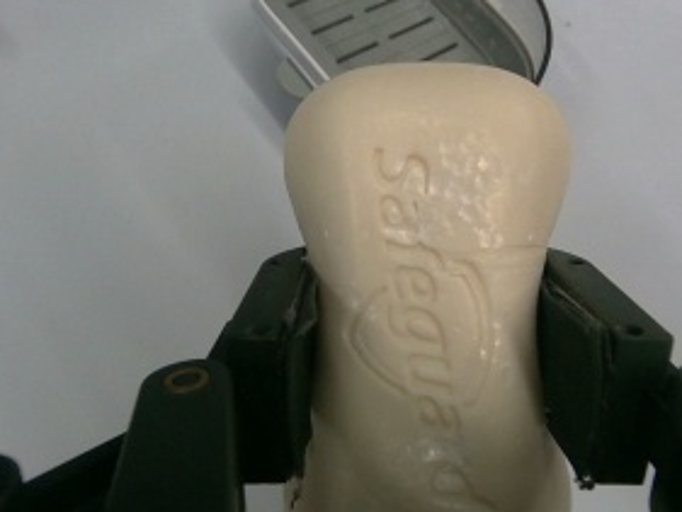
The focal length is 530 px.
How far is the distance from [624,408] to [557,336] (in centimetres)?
1.5

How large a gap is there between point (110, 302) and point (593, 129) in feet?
0.755

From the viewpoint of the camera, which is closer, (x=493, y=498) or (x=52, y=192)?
(x=493, y=498)

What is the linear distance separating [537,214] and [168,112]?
21.1cm

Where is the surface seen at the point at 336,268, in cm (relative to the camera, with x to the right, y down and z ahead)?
(-0.1, 0.2, 8.2)

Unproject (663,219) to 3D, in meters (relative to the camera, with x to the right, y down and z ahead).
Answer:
(0.145, -0.016, 0.227)

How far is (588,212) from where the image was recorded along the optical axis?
22.9 centimetres

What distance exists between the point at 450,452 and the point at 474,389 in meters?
0.010

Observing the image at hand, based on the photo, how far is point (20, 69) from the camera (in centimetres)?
26.0

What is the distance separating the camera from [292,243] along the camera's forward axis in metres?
0.233

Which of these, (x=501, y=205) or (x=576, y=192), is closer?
(x=501, y=205)

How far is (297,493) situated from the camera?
9.0 centimetres

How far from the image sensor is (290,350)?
0.240 feet

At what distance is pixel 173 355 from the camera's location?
0.735 feet

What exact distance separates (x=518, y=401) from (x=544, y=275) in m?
0.023

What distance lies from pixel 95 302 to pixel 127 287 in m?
0.014

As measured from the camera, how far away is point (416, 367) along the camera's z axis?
0.258 ft

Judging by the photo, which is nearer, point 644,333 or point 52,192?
point 644,333

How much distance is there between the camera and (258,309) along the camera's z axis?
0.079 m

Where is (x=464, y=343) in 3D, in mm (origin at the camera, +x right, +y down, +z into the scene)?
(19, 13, 78)

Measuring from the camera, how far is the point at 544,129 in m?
0.081
